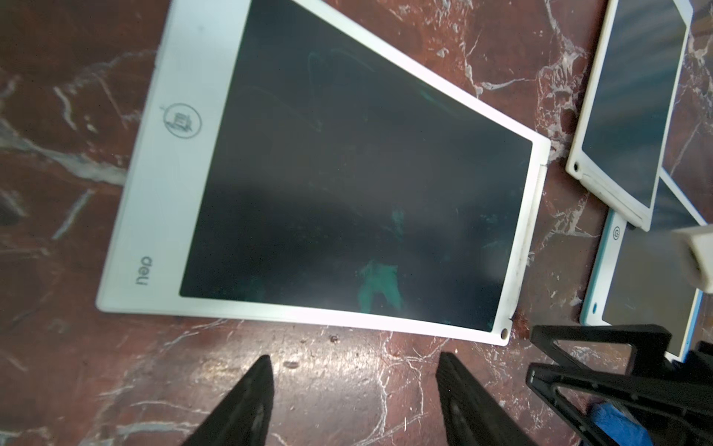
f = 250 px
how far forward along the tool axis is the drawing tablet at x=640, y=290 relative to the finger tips 158 millimetres or so.
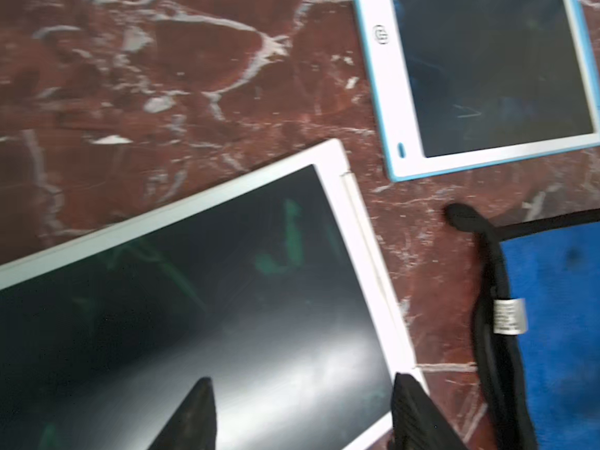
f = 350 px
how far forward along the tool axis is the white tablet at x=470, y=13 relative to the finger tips 251 millimetres or so.
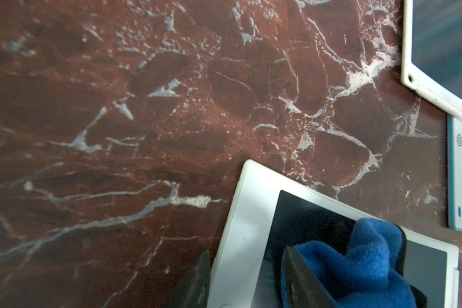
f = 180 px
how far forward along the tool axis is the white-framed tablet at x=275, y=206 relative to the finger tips 25 millimetres or so.
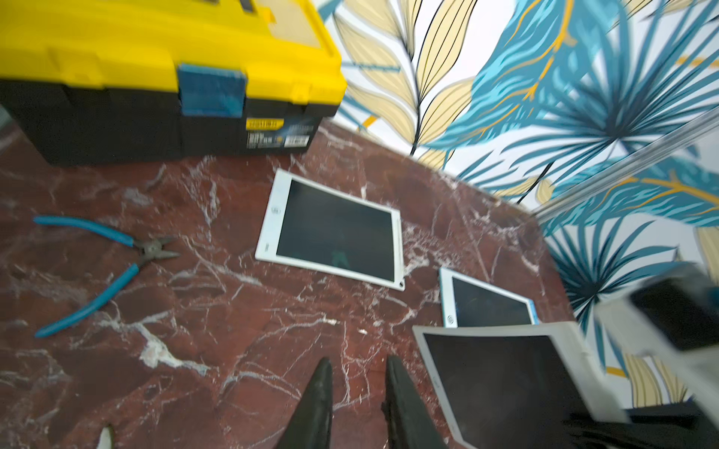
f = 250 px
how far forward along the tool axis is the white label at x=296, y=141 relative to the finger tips 380 millimetres or so.
